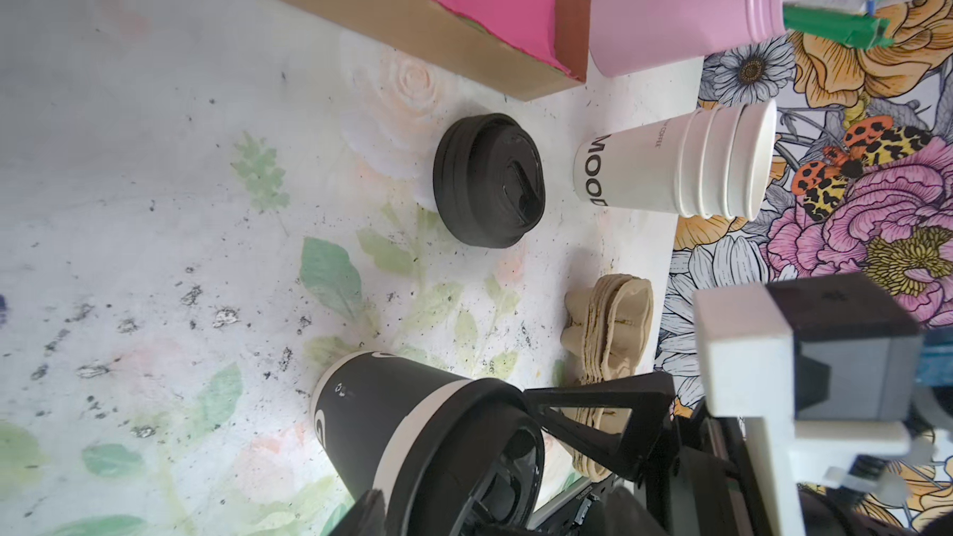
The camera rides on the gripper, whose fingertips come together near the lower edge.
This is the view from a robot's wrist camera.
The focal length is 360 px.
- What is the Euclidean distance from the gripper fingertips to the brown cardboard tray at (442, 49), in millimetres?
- 234 millimetres
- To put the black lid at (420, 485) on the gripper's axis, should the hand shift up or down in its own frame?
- down
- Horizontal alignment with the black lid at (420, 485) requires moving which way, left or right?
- left
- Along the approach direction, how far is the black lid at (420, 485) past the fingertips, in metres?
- 0.029 metres
